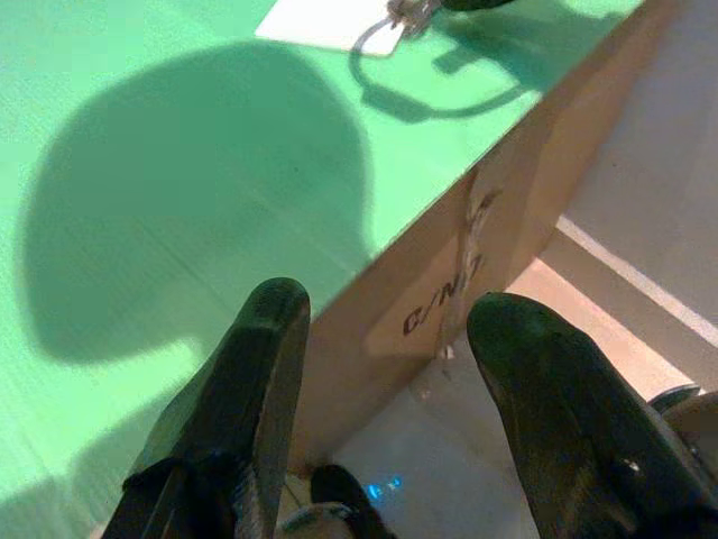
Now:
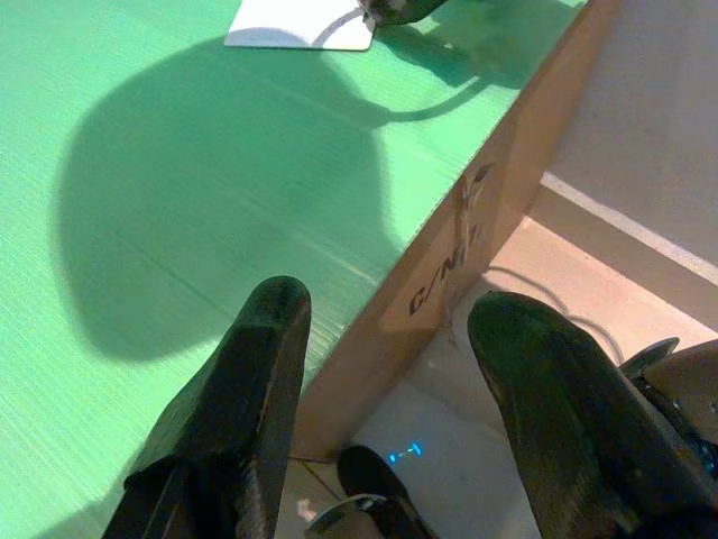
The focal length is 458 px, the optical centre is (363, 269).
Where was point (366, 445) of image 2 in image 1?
[344, 466]
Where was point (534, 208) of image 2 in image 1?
[546, 251]
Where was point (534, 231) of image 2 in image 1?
[545, 276]
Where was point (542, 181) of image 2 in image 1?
[557, 224]
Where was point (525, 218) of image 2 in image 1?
[536, 260]
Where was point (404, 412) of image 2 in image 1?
[389, 437]
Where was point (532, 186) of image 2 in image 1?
[546, 228]
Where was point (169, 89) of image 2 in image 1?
[194, 71]
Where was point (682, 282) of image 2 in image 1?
[691, 346]
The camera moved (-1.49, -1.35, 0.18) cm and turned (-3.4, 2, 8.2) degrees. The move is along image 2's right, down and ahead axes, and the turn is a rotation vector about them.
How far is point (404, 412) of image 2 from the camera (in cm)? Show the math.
Match in image 1: (389, 437)
Lens distortion: small
With the camera's turn undone = (389, 437) rotated by (3.4, -2, -8.2) degrees = (394, 402)
Parallax in x = 394 - 404 = -10 px
Pixels from centre = 394 - 363 = 31 px
Depth = (focal length * move right - pixels from centre * move ahead) / parallax = (458 * (-1.49) - 31 * 0.18) / (-10) = (-682.42 - 5.58) / (-10) = -688 / (-10) = 68.8 cm
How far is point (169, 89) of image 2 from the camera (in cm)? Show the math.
Match in image 1: (194, 71)
Lens distortion: small
With the camera's turn undone = (194, 71) rotated by (3.4, -2, -8.2) degrees = (141, 63)
Parallax in x = 141 - 169 = -28 px
Pixels from centre = 141 - 363 = -222 px
Depth = (focal length * move right - pixels from centre * move ahead) / parallax = (458 * (-1.49) - (-222) * 0.18) / (-28) = (-682.42 - (-39.96)) / (-28) = -642.46 / (-28) = 22.9 cm
